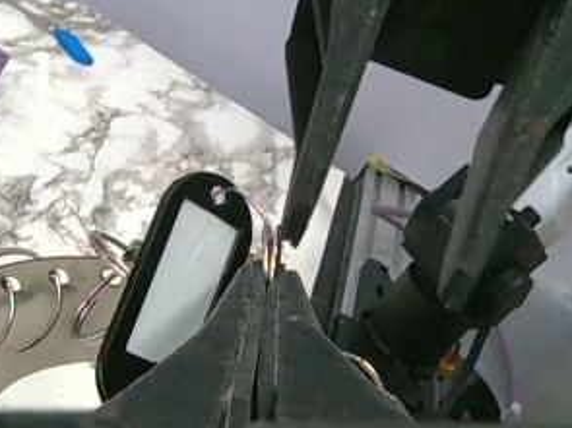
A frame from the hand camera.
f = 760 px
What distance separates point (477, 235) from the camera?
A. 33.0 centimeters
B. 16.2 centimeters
B
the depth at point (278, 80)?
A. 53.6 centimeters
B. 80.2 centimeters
B
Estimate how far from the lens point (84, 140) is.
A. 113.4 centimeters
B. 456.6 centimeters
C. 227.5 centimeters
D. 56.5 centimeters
D
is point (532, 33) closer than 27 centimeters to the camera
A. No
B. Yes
B
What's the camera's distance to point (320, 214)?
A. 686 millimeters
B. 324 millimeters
A
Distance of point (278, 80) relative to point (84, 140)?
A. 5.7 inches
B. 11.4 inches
B
